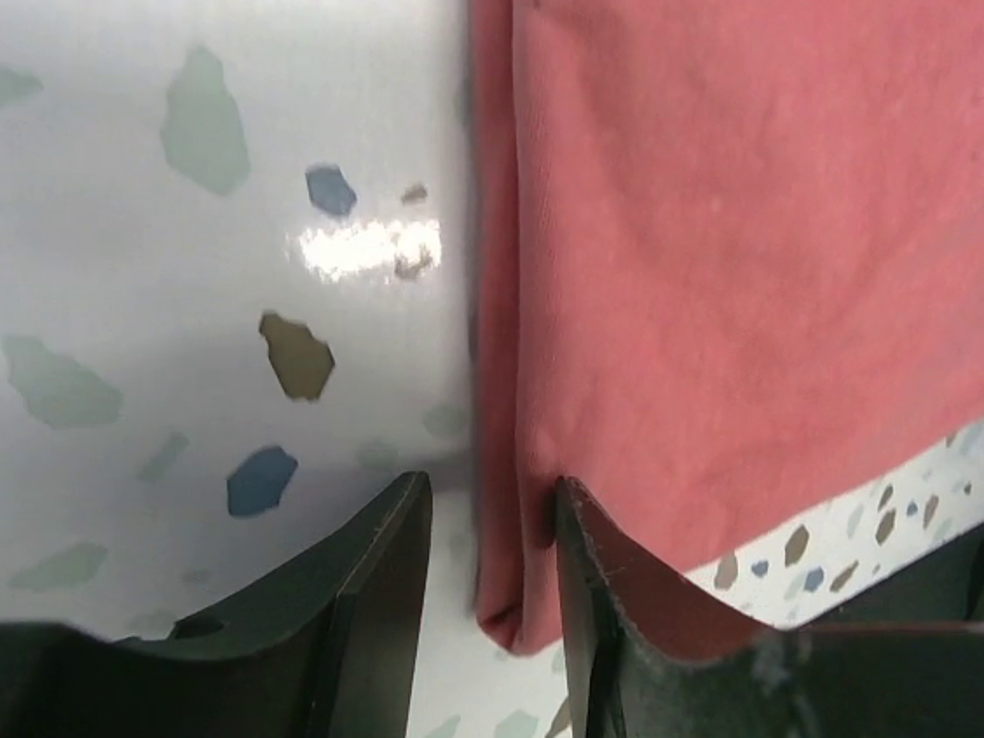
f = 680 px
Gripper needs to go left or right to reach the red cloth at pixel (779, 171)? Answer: Should be right.
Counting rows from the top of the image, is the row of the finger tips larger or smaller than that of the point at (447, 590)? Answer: The row number is smaller for the finger tips.
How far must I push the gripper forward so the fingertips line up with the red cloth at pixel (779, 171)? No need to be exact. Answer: 2 inches.
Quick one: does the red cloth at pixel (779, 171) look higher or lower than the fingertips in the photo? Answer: The red cloth at pixel (779, 171) is higher in the photo.
